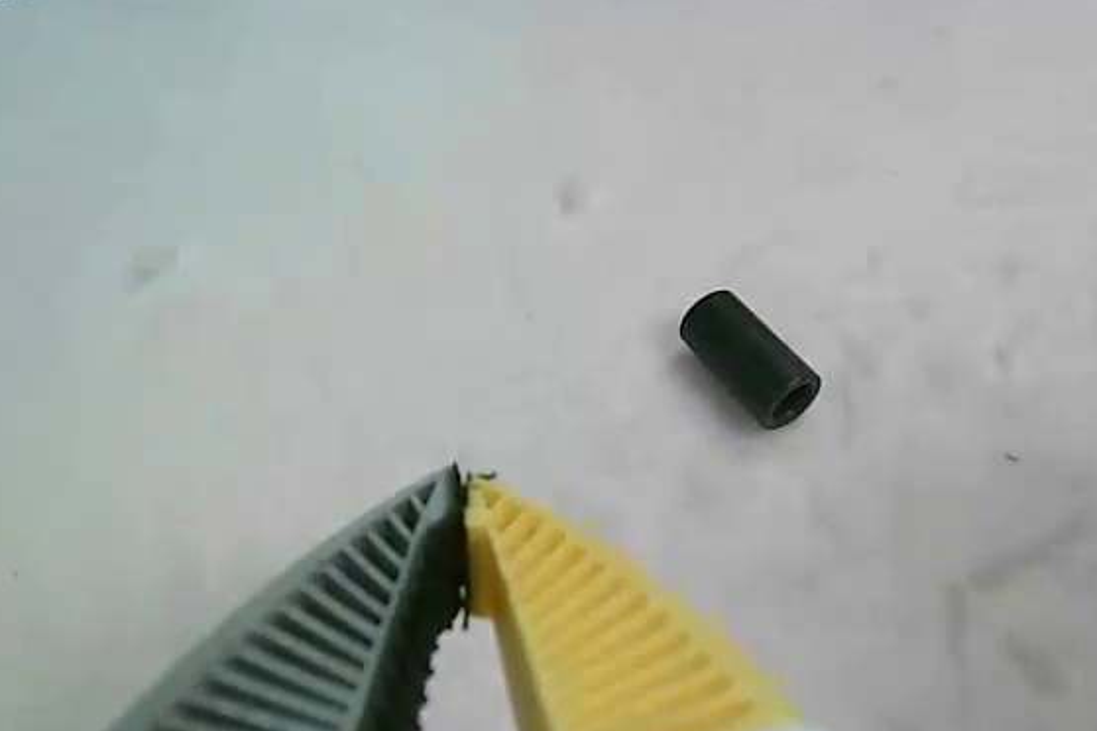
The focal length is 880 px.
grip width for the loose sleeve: 0.018 metres.
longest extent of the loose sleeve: 0.037 metres.
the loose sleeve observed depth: 0.213 metres.
